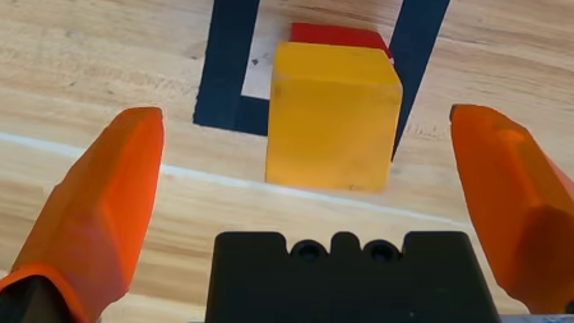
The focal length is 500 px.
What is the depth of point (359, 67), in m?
0.164
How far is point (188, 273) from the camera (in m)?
0.285
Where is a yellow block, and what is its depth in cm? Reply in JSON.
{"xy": [333, 114], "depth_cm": 15.7}
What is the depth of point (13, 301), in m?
0.080
